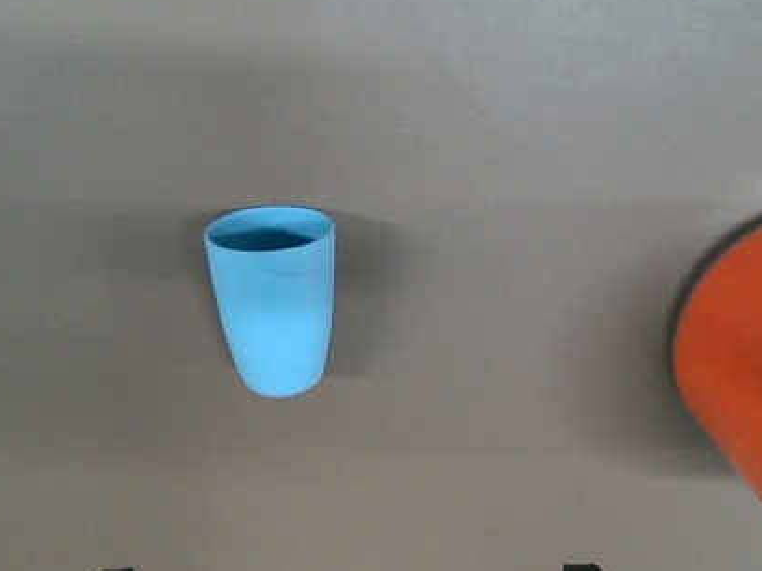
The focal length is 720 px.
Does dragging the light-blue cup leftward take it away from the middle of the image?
yes
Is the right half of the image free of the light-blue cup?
yes
